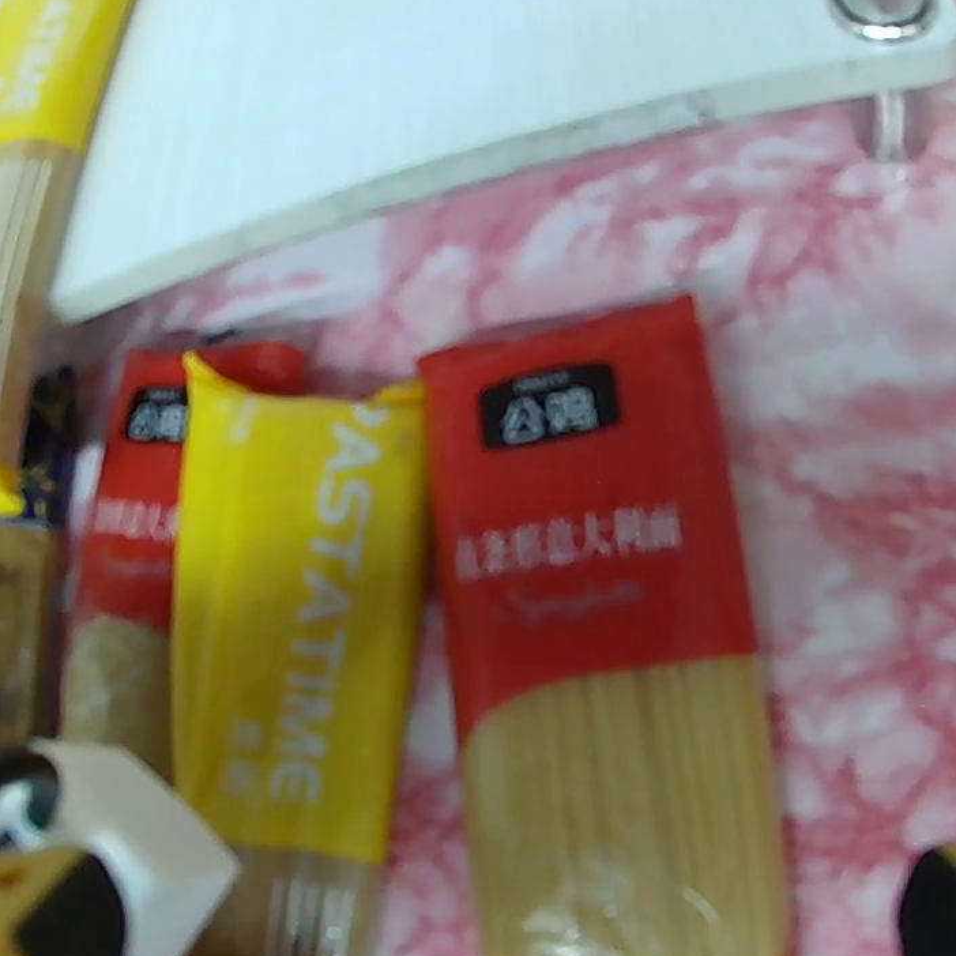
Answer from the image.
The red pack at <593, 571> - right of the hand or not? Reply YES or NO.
YES

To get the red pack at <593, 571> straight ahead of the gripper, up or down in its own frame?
down

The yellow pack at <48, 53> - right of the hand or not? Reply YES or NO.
NO

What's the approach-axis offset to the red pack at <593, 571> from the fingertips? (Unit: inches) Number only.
5.6

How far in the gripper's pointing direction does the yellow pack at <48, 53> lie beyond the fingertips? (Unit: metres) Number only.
0.300

